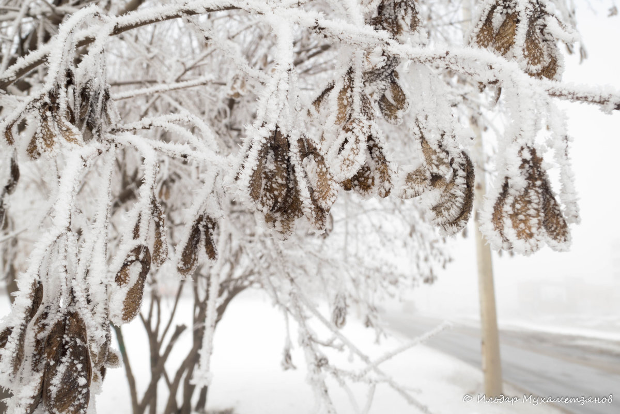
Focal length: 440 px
How far away from the viewer does the dried seed pod at (529, 209) sit? Tell me briefly.
The estimated depth of the dried seed pod at (529, 209) from the camera is 5.6 inches.

Are the camera and the hanging seed cluster at (140, 259) separated by more than 5.1 inches?
yep

In this image, is the surface at (409, 174) over 10 inches away from the camera?
nope

The surface at (441, 191) is less than 10 inches from camera, true?
yep

